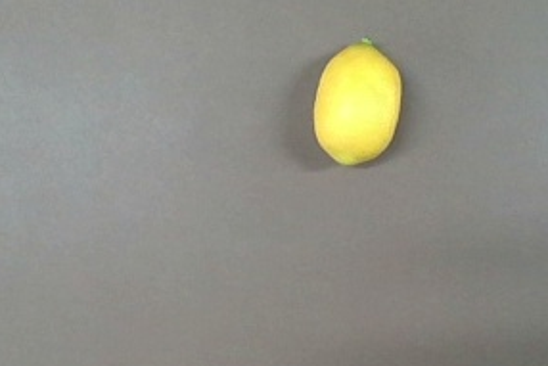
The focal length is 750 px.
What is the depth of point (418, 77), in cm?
57.2
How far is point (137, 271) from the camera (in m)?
0.598
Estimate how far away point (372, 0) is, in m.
0.566
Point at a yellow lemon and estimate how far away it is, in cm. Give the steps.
Position in the image: (359, 98)
Opposite edges: (351, 164), (364, 38)
Size in the image = √((364 − 351)² + (164 − 38)²) = 127 px
Real size ≈ 9.3 cm
Distance from the camera = focal length × real size / size in the image = 750 × 9.3 / 127 = 54.9 cm
